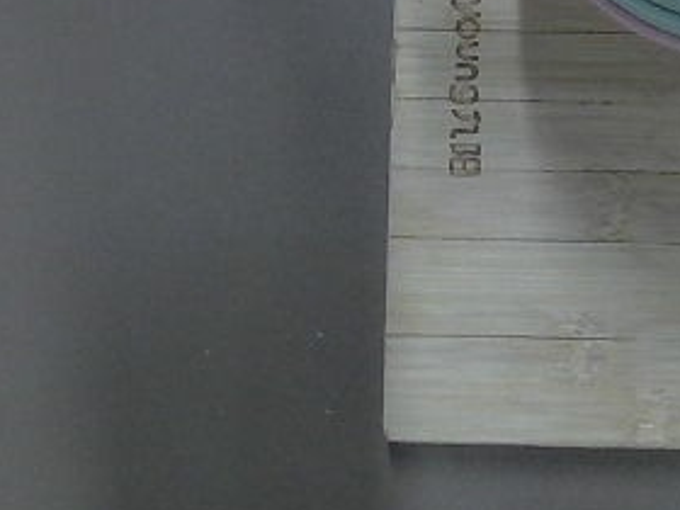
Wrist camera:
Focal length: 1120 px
Relative to the camera, the surface at (64,132) sits at a depth of 38.9 centimeters.
The distance from the surface at (431,479) to the surface at (64,132) is 16.7 centimeters.
The straight-line distance between the surface at (263,108) and the surface at (647,151) is 12.7 centimeters.
In camera coordinates, the surface at (263,108) has a depth of 37.8 centimeters.
Seen from the camera, the surface at (431,479) lies at a depth of 36.6 centimeters.
From the lens, the surface at (647,151) is about 34.6 centimeters away.
In camera coordinates, the surface at (40,355) has a depth of 38.8 centimeters.
